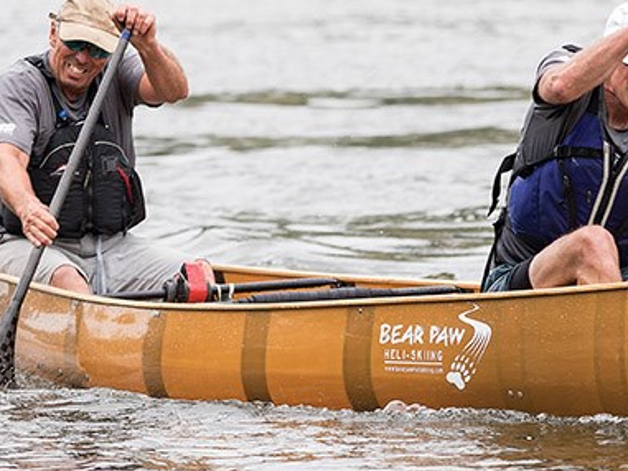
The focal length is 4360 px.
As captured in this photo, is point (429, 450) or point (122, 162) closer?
point (429, 450)

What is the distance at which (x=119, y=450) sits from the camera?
16.5 m

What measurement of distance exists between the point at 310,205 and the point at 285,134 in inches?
207

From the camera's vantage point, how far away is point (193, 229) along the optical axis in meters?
27.4

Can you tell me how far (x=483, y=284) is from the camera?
692 inches

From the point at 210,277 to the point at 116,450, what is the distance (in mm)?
2622

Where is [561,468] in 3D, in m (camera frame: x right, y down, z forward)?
(0.87, 0.82, 15.32)

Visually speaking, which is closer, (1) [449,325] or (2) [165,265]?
(1) [449,325]

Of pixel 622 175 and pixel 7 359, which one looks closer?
pixel 622 175

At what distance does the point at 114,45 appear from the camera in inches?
729

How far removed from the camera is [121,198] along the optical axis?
19442mm

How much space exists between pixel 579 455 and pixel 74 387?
374 cm

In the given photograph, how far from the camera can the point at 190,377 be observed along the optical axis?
18.0 meters

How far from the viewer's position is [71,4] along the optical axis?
61.0 ft

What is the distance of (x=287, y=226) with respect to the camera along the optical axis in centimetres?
2754

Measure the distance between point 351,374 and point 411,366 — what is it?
379mm

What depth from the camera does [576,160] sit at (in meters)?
16.2

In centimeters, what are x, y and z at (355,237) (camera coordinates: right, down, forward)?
(25, 2, 2648)

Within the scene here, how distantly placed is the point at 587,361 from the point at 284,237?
35.1 ft

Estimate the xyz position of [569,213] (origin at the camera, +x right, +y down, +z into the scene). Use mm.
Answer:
(965, -84, 16454)

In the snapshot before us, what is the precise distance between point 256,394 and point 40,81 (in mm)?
2006
